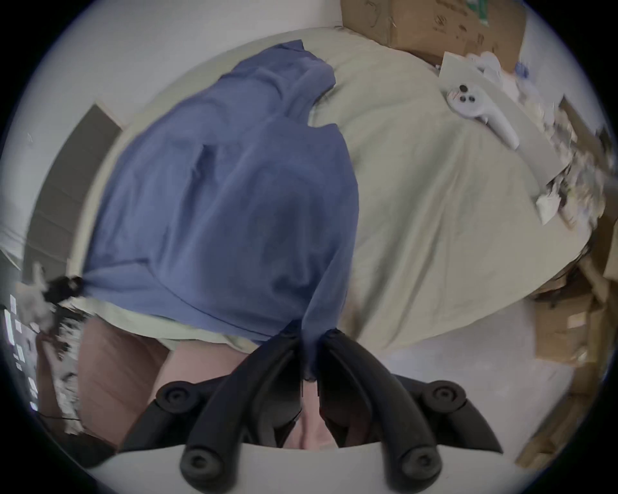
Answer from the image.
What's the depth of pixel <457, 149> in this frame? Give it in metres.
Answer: 0.138 meters
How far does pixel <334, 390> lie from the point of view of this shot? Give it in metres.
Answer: 0.071 meters
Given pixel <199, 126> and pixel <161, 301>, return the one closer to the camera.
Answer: pixel <161, 301>
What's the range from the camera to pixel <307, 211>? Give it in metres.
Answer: 0.141 meters
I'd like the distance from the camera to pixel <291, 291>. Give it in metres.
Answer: 0.132 meters
